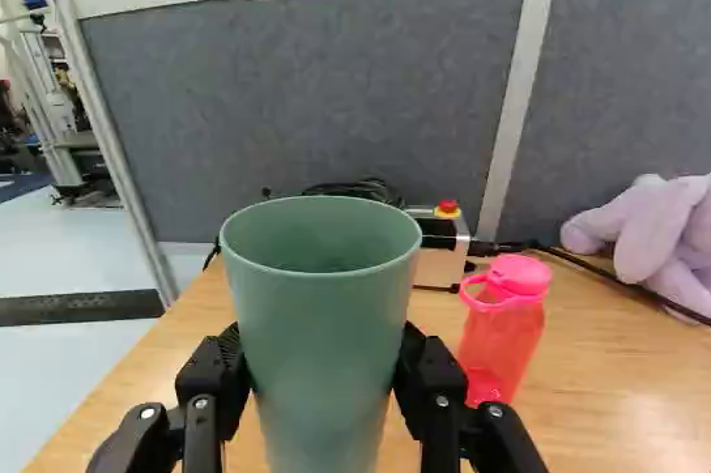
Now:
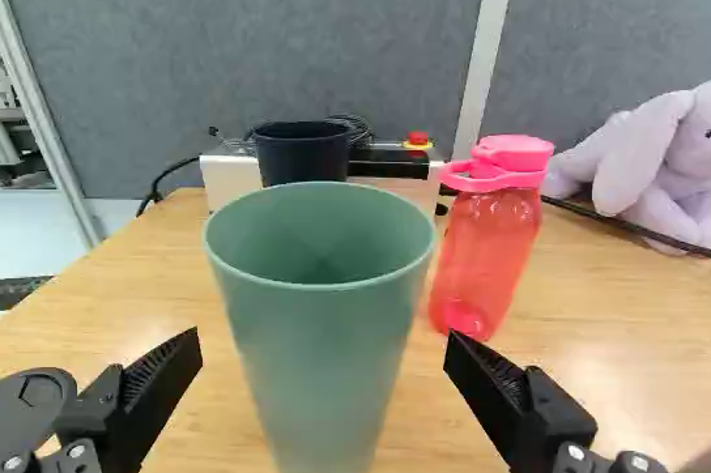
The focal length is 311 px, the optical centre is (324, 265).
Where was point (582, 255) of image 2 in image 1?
[600, 321]
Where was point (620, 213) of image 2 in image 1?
[639, 282]
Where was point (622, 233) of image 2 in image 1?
[644, 298]
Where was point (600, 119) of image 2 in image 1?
[626, 180]
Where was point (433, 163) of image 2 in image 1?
[459, 237]
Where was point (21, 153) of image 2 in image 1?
[83, 175]
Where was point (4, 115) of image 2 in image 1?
[70, 142]
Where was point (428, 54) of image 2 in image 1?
[457, 126]
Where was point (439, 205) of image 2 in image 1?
[468, 263]
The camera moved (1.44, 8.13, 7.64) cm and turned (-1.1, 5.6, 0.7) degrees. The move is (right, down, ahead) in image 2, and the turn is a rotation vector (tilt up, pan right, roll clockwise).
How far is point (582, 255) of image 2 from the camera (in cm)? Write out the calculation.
Match in image 1: (600, 321)
Lens distortion: small
With the camera's turn undone = (600, 321) rotated by (1.1, -5.6, -0.7) degrees = (550, 308)
Disparity in y = 308 - 255 = 53 px
Pixels from centre = 308 - 265 = 43 px
Depth = (focal length * move down - pixels from centre * move ahead) / disparity = (311 * 8.13 - 43 * 7.64) / 53 = (2528.43 - 328.52) / 53 = 2199.91 / 53 = 41.5 cm
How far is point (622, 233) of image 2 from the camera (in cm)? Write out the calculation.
Match in image 1: (644, 298)
Lens distortion: small
With the camera's turn undone = (644, 298) rotated by (1.1, -5.6, -0.7) degrees = (587, 286)
Disparity in y = 286 - 233 = 53 px
Pixels from centre = 286 - 265 = 21 px
Depth = (focal length * move down - pixels from centre * move ahead) / disparity = (311 * 8.13 - 21 * 7.64) / 53 = (2528.43 - 160.44) / 53 = 2367.99 / 53 = 44.7 cm
